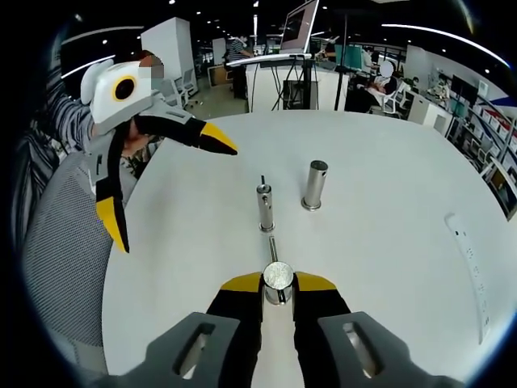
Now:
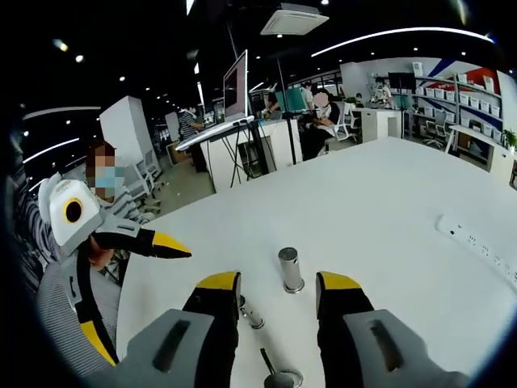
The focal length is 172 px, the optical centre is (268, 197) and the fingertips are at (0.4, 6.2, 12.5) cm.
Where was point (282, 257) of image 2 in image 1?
[313, 167]
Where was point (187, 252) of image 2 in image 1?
[234, 149]
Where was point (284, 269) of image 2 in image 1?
[310, 181]
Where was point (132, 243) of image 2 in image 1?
[177, 130]
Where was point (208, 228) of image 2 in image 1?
[242, 137]
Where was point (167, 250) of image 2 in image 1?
[214, 142]
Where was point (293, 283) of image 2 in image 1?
[311, 201]
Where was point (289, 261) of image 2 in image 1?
[319, 171]
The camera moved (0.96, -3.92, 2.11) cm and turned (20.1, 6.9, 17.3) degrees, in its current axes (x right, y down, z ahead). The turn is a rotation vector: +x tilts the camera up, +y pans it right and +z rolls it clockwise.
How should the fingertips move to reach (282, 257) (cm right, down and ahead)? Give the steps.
In image 1: (313, 167)
Lens distortion: too large to triangulate
Depth ≈ 16.1 cm
Right of the camera ≈ 1.3 cm
Down from the camera ≈ 5.9 cm
Offset = (right, down, depth) - fingertips = (1.3, 5.9, 16.1) - (0.4, 6.2, 12.5) = (0.9, -0.3, 3.6) cm
Between the fingers? no
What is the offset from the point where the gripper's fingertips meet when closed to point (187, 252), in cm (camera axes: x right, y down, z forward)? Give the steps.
In image 1: (234, 149)
Lens distortion: too large to triangulate
Depth ≈ 16.7 cm
Right of the camera ≈ -8.9 cm
Down from the camera ≈ 6.0 cm
Offset = (right, down, depth) - fingertips = (-8.9, 6.0, 16.7) - (0.4, 6.2, 12.5) = (-9.3, -0.2, 4.2) cm
Between the fingers? no
